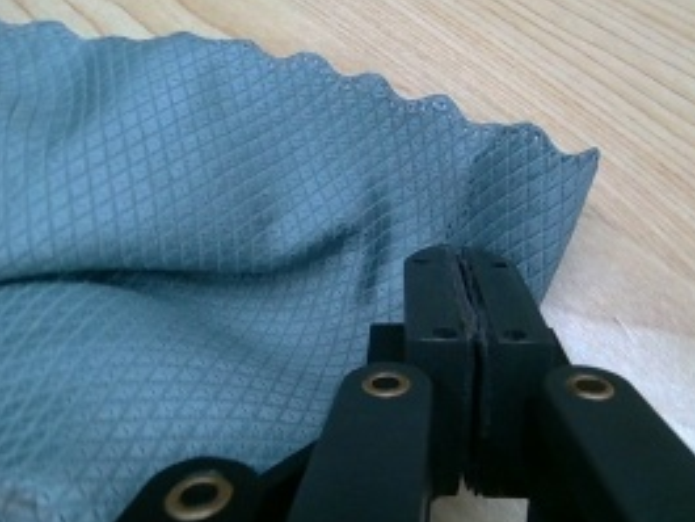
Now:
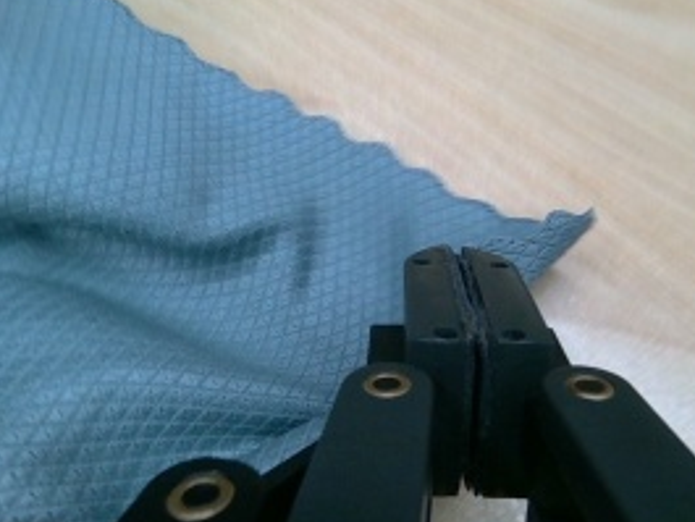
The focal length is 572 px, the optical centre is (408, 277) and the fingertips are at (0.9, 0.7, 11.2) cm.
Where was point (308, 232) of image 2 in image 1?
[376, 227]
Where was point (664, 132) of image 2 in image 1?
out of view
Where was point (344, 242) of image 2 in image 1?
[413, 230]
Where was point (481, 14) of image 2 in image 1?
out of view
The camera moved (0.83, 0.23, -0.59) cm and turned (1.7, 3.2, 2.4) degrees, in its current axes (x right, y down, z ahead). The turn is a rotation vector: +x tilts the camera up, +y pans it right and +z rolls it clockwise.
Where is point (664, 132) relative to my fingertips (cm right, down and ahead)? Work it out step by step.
Same point in image 1: out of view, so can't triangulate
Depth ~ 15.3 cm
Right of the camera = (x - centre x) * depth / focal length = (664 - 408) * 15.3 / 572 = 6.8 cm
Down from the camera = (y - centre y) * depth / focal length = (132 - 277) * 15.3 / 572 = -3.9 cm
Offset = (right, down, depth) - fingertips = (6.8, -3.9, 15.3) - (0.9, 0.7, 11.2) = (5.9, -4.6, 4.1) cm
Is that point where the fingertips would close? no
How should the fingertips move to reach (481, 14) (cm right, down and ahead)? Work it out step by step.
Same point in image 1: out of view, so can't triangulate
Depth ~ 16.9 cm
Right of the camera = (x - centre x) * depth / focal length = (481 - 408) * 16.9 / 572 = 2.2 cm
Down from the camera = (y - centre y) * depth / focal length = (14 - 277) * 16.9 / 572 = -7.8 cm
Offset = (right, down, depth) - fingertips = (2.2, -7.8, 16.9) - (0.9, 0.7, 11.2) = (1.3, -8.5, 5.7) cm
Is that point where the fingertips would close? no
